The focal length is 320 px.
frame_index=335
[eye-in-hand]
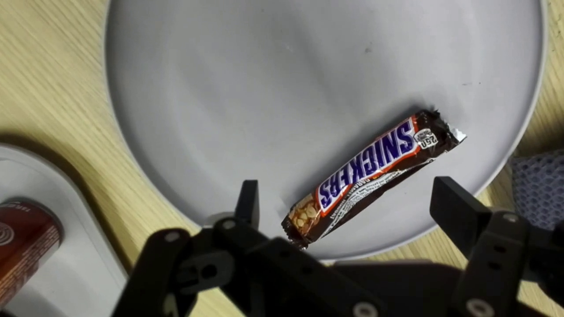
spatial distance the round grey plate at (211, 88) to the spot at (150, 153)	6.7 centimeters.
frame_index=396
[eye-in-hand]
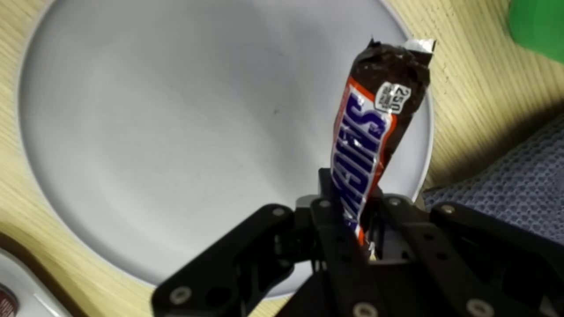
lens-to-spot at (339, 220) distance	11.3 centimeters.
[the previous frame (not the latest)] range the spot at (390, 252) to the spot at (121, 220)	23.0 centimeters.
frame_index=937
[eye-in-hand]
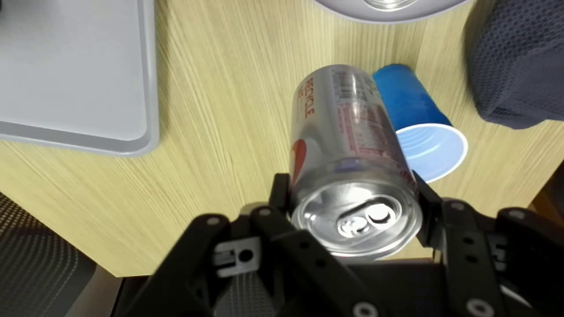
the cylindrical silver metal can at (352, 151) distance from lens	13.6 centimeters.
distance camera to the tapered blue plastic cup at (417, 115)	29.1 centimeters.
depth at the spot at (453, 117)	42.9 centimeters.
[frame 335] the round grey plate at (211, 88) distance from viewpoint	21.3 centimeters.
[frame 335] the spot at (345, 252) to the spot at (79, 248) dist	23.1 centimeters.
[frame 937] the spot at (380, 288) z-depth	8.5 centimeters.
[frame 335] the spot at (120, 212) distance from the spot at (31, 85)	11.3 centimeters.
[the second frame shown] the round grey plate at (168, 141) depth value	21.8 centimeters.
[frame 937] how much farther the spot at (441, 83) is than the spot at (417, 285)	30.3 centimeters.
